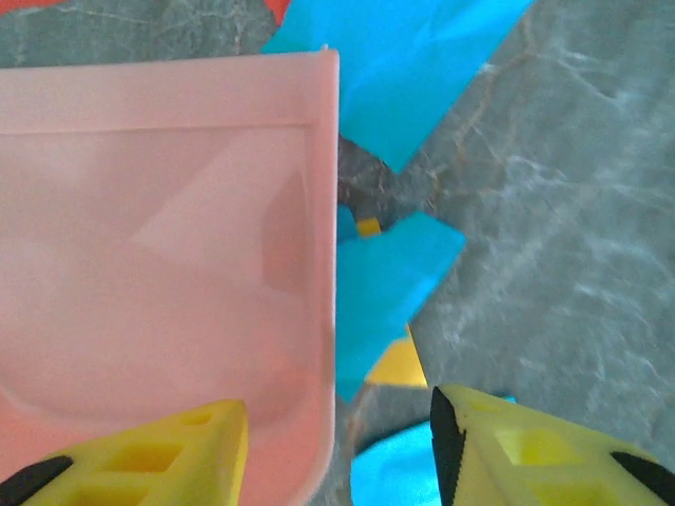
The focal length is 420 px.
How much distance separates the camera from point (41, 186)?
11.7 centimeters.
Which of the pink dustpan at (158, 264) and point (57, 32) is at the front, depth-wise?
Point (57, 32).
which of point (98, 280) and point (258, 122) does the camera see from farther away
Point (98, 280).
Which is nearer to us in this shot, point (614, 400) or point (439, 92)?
Point (439, 92).
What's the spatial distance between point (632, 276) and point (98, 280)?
15.2 centimeters.
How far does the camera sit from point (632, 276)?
10.6 centimeters.
